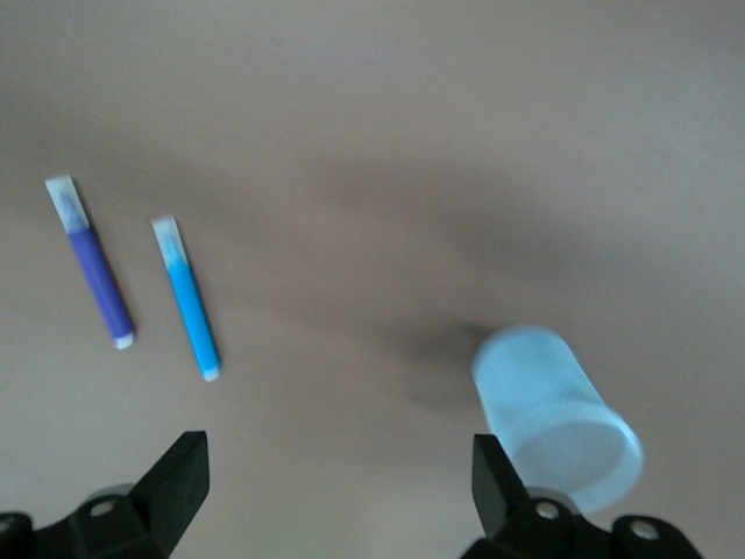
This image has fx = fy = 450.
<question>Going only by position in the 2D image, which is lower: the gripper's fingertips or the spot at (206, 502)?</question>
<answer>the spot at (206, 502)</answer>
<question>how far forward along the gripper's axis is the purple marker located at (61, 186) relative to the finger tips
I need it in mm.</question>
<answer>156</answer>
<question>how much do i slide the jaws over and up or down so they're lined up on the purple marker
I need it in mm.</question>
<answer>left: 202, up: 107</answer>
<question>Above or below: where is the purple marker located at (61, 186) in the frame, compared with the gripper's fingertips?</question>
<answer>above</answer>
